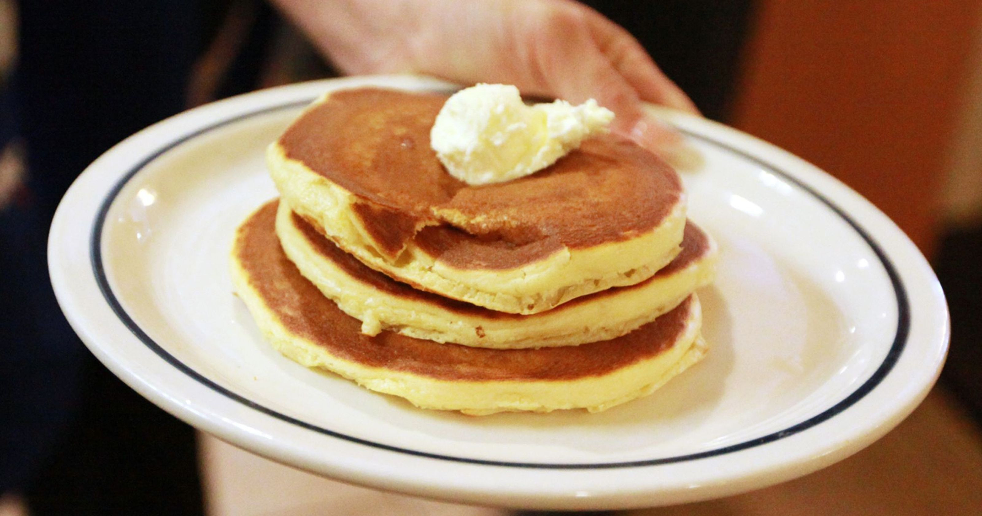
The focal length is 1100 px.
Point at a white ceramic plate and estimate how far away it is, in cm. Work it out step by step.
Pixel: (688, 441)
Edges: (56, 290), (936, 366)
Size in the image = √((936 − 56)² + (366 − 290)²) = 883 px
Physical size ≈ 25.7 cm
Depth = focal length × physical size ÷ size in the image = 1100 × 25.7 ÷ 883 = 32.0 cm
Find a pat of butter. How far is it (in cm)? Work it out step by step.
Pixel: (509, 132)
Edges: (430, 142), (613, 118)
Size in the image = √((613 − 430)² + (142 − 118)²) = 185 px
Physical size ≈ 5.7 cm
Depth = focal length × physical size ÷ size in the image = 1100 × 5.7 ÷ 185 = 33.9 cm
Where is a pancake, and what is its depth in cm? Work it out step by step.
Pixel: (452, 365)
Edges: (236, 290), (695, 361)
Size in the image = √((695 − 236)² + (361 − 290)²) = 464 px
Physical size ≈ 13.3 cm
Depth = focal length × physical size ÷ size in the image = 1100 × 13.3 ÷ 464 = 31.5 cm
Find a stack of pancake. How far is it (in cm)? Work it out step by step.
Pixel: (471, 265)
Edges: (244, 226), (699, 309)
Size in the image = √((699 − 244)² + (309 − 226)²) = 463 px
Physical size ≈ 13.4 cm
Depth = focal length × physical size ÷ size in the image = 1100 × 13.4 ÷ 463 = 31.8 cm
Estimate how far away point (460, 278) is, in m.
0.30
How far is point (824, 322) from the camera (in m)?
0.35
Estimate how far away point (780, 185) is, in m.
0.41
